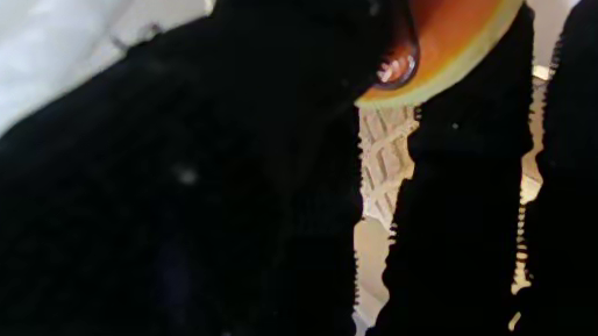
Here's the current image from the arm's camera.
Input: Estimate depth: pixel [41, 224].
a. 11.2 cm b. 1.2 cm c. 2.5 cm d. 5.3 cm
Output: d
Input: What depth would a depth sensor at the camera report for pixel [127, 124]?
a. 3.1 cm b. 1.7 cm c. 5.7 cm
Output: c
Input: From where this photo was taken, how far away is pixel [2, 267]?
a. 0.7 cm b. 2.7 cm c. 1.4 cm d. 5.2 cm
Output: d
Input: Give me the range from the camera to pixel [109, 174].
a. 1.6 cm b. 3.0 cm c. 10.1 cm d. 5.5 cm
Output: d
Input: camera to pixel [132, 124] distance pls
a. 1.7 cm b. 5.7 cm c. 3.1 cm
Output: b
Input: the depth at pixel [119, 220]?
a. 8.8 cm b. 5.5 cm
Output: b
